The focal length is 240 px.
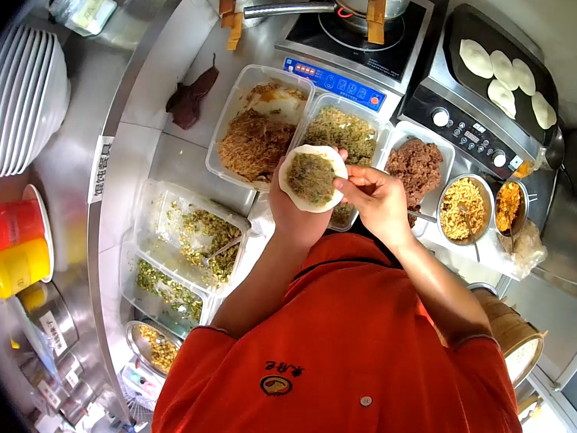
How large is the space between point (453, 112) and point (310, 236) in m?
0.467

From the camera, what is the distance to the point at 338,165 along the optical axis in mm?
342

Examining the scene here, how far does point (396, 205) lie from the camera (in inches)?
12.00

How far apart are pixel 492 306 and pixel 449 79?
88.9 cm

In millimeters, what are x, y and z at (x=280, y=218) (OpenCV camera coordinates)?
(-12, 2, 348)

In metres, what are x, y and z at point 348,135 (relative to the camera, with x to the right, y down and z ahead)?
(0.156, -0.215, 0.591)

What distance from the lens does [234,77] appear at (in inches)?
25.85

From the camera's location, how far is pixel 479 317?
0.262 m

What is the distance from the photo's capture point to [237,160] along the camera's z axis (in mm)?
587

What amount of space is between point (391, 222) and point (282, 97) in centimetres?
48.8

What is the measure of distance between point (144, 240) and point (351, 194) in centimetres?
69.4

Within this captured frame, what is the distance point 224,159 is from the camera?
1.945ft

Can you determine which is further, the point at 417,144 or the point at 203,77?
the point at 203,77

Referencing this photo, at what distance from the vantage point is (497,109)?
13.60 inches

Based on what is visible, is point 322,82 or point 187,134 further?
point 187,134

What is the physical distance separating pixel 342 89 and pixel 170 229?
67.1 cm

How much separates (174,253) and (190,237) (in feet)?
0.300

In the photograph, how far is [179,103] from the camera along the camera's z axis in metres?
0.636

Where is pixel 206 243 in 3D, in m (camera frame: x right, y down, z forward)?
(-0.255, 0.082, 0.699)

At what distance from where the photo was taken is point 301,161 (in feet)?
1.139
